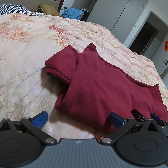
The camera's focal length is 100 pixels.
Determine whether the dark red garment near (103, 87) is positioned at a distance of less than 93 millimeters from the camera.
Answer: No.
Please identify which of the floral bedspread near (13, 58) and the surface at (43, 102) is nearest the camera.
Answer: The surface at (43, 102) is nearer.
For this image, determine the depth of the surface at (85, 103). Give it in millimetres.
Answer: 142 millimeters or so.
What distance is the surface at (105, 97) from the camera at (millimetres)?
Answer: Roughly 168 millimeters.
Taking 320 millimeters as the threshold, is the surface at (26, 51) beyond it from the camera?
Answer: No.
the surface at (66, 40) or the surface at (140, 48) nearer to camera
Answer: The surface at (66, 40) is closest.
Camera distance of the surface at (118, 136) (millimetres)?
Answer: Its depth is about 63 millimeters.
